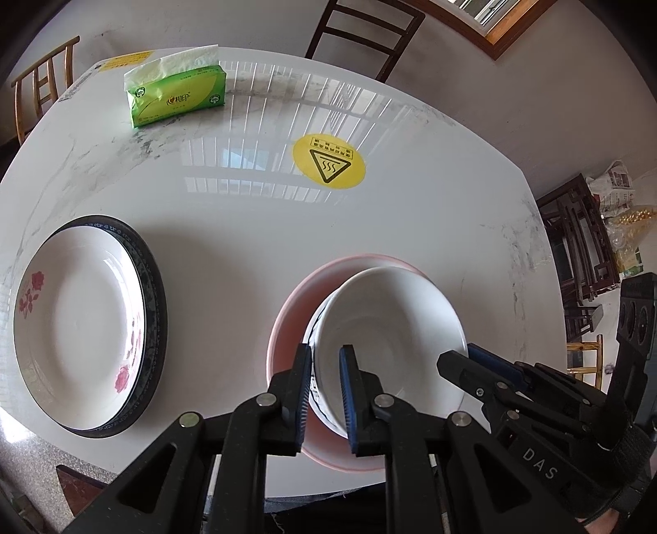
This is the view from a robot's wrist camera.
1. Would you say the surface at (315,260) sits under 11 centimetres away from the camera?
no
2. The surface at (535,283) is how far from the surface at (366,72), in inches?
approximately 40 inches
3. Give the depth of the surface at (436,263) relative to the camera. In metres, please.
approximately 0.30 metres
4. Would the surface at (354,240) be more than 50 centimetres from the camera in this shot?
no
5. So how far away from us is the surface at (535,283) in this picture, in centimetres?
approximately 41 centimetres
